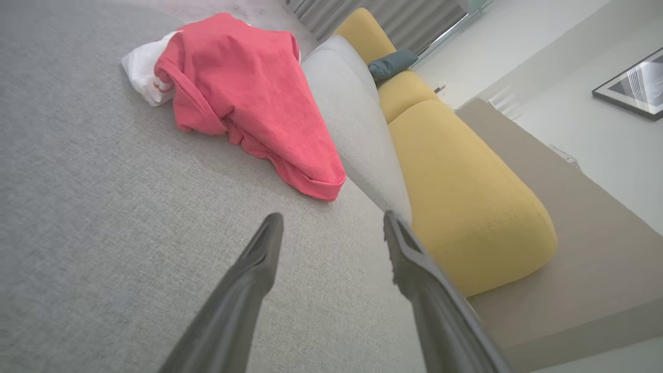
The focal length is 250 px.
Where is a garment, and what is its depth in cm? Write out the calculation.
Position in the image: (229, 61)
Opposite edges: (167, 45), (326, 128)
Size in the image = √((326 − 167)² + (128 − 45)²) = 179 px
True size ≈ 17.7 cm
Depth = focal length × true size ÷ size in the image = 250 × 17.7 ÷ 179 = 24.7 cm
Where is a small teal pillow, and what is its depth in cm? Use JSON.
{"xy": [397, 61], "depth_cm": 224.1}
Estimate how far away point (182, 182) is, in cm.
20.1
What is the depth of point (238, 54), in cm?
22.5
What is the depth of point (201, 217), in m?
0.197
